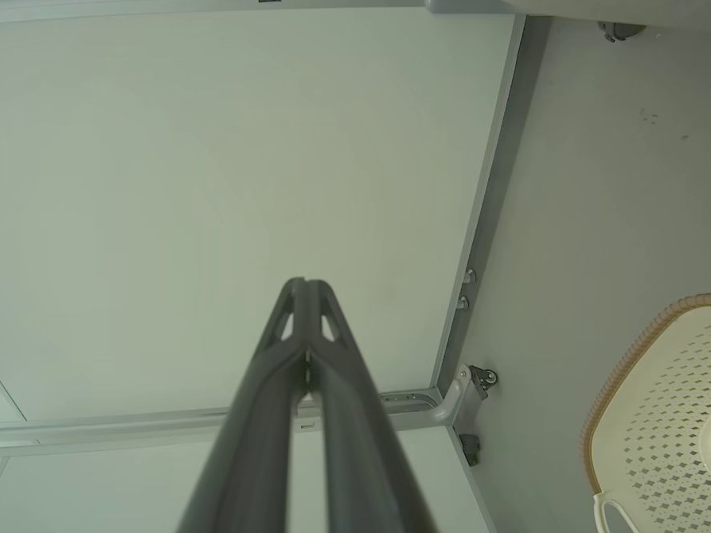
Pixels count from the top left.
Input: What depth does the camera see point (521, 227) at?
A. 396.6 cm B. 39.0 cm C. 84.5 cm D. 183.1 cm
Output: C. 84.5 cm
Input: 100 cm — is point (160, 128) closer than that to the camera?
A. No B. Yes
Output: B. Yes
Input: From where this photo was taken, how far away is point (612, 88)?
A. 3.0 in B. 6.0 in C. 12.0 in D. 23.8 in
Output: D. 23.8 in
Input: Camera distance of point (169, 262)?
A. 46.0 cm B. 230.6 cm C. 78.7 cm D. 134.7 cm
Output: C. 78.7 cm
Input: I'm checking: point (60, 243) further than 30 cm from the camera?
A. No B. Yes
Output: B. Yes
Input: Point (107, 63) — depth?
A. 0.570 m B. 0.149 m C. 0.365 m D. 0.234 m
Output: A. 0.570 m
